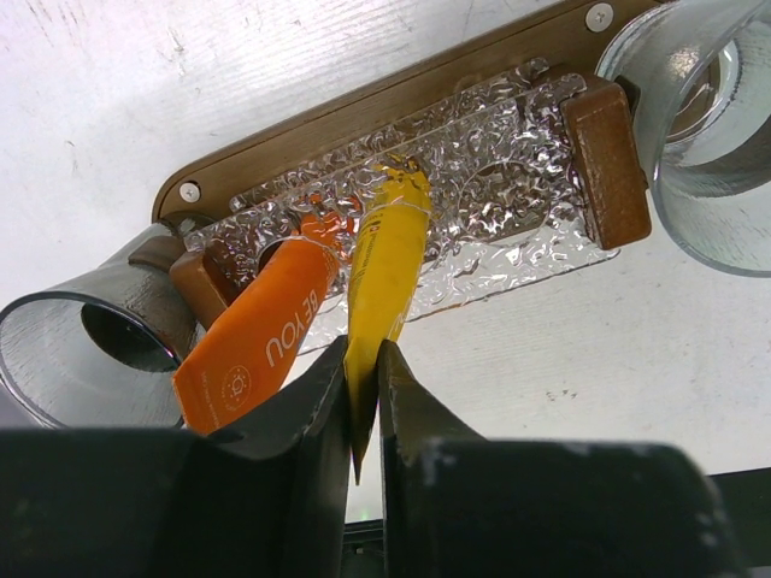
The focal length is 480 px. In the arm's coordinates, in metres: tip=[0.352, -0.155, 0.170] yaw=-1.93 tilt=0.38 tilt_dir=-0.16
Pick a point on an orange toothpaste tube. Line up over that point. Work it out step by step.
Orange toothpaste tube: pixel (242, 360)
Going straight down, the gripper lands at: (367, 348)
Gap right in the image ~ -0.038 m
Gap up in the image ~ -0.001 m
Image right, in the arm's axes = (cos(yaw), sin(yaw)) = (cos(-1.93), sin(-1.93)) = (-0.352, -0.936)
Image up, in the arm's axes = (-sin(yaw), cos(yaw)) = (0.936, -0.352)
Move = gap right * image right + gap up * image up = -0.038 * (-0.352, -0.936) + (-0.001) * (0.936, -0.352) = (0.012, 0.036) m
Goal = tip + move = (0.352, -0.155) + (0.012, 0.036) = (0.364, -0.119) m
Length of the move = sqrt(0.012**2 + 0.036**2) = 0.038 m
Already lined up (within 0.02 m)? 0.038 >= 0.02, so no
